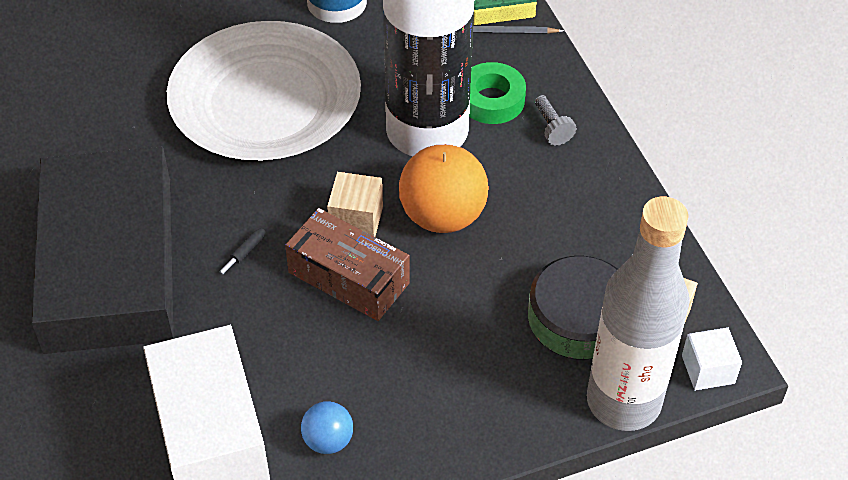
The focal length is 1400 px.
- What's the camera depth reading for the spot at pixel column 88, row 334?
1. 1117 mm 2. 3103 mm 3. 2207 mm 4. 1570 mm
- 1
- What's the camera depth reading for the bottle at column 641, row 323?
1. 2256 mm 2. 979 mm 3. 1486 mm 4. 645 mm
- 2
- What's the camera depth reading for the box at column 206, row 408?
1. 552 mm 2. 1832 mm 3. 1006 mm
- 3
